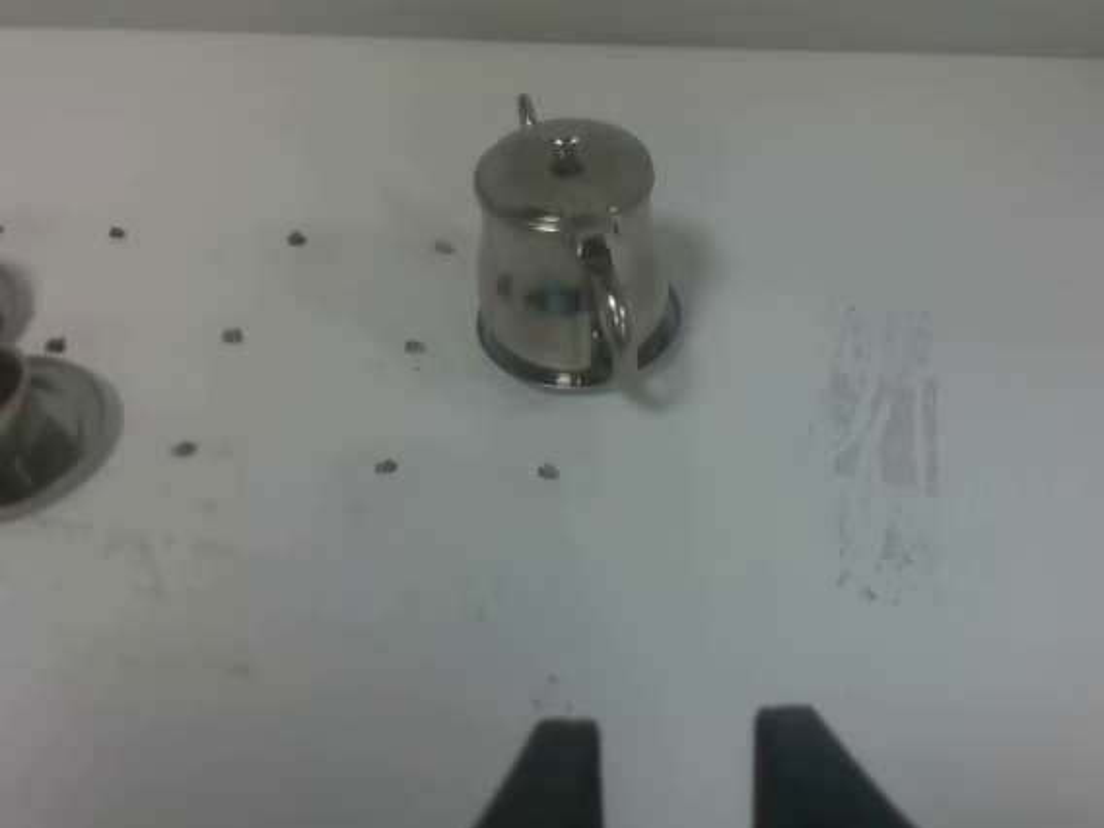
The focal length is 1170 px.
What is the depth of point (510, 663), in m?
0.43
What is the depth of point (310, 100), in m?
0.69
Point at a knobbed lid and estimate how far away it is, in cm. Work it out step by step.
Pixel: (558, 173)
Endpoints: (488, 150), (642, 199)
Apparent size = √((642 − 488)² + (199 − 150)²) = 162 px
Actual size ≈ 6.7 cm
Depth = focal length × actual size ÷ apparent size = 1170 × 6.7 ÷ 162 = 48.4 cm
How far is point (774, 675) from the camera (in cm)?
42.5
